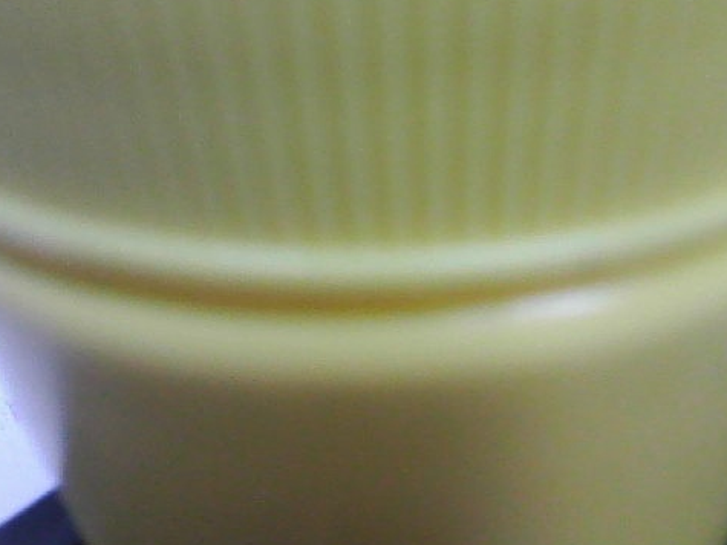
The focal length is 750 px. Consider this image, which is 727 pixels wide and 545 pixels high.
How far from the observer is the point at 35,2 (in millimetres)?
41

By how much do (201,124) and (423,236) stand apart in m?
0.01

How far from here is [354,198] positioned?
0.04 meters

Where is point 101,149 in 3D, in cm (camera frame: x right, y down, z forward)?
(-1.6, -0.7, 4.5)

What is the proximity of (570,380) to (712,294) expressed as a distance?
0.042 feet

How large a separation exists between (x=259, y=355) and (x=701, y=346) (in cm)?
2.6

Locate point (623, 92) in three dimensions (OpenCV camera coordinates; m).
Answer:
(0.015, -0.011, 0.043)

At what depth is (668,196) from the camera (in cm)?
4.7

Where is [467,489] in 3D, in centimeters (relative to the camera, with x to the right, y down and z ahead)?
(0.5, 1.1, 4.0)

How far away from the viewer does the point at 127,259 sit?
47 mm

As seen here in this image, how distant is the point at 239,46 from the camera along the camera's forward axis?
0.04m

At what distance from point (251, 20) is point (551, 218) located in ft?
0.07

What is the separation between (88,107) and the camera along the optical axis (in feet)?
0.14

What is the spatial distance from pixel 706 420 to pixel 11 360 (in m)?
0.04

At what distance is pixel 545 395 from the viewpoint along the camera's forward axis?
1.60 inches

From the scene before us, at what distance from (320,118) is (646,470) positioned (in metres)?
0.03

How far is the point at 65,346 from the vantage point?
0.05m

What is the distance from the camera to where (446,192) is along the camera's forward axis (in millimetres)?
45
